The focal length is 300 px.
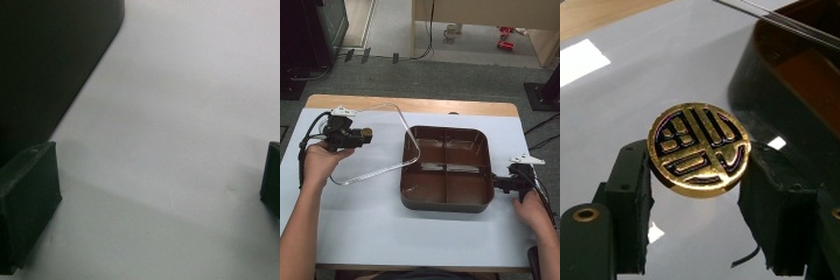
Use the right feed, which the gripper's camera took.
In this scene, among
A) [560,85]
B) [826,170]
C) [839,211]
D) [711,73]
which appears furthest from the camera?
[711,73]

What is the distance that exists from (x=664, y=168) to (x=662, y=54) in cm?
20.6

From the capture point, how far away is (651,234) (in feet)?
0.639

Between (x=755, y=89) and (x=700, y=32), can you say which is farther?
(x=700, y=32)

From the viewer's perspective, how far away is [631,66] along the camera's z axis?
263 millimetres

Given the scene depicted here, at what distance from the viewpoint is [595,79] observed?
0.248 m

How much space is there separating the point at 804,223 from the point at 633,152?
0.052 meters

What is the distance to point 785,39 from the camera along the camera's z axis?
0.954 feet

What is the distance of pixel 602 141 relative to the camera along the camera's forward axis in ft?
0.723

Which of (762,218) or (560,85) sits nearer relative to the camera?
(762,218)

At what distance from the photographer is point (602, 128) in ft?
0.741

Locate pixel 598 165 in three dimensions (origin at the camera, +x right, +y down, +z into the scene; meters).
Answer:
(-0.073, 0.018, 0.211)

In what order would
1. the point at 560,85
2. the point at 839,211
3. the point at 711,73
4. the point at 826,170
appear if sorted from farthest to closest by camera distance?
the point at 711,73 > the point at 560,85 > the point at 826,170 > the point at 839,211

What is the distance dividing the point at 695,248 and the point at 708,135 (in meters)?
0.121

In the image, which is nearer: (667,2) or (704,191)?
(704,191)

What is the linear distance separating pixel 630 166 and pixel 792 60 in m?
0.261

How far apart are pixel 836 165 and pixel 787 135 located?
3.7cm

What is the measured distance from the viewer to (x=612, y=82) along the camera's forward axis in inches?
9.82

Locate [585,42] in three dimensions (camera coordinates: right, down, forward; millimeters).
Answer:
(-104, -88, 267)

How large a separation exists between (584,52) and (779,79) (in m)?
0.168

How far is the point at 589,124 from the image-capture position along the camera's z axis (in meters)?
0.225

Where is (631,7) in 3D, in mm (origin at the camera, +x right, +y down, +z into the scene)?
(-69, -133, 303)

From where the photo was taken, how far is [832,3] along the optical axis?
0.287 m
